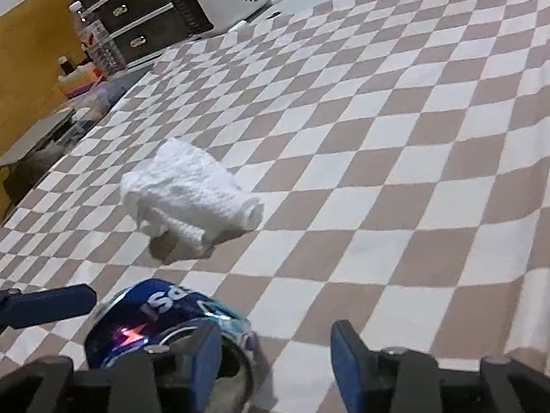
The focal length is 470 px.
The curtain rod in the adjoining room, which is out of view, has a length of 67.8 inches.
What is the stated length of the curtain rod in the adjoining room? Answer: The curtain rod is stated to be 67.8 inches long.
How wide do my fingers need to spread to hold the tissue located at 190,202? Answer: Approx. 9 centimetres.
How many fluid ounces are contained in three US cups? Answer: 24 US fluid ounces.
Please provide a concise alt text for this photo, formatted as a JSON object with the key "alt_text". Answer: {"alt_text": "A gripper reaches toward a blue can lying on a checkered cloth, with a crumpled white tissue nearby."}
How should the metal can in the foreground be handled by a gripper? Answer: It should be gripped gently and evenly around its sides, as its thin metal wall can dent easily.
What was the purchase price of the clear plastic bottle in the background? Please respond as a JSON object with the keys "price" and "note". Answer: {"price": null, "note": "The price of the bottle cannot be determined from the photo."}
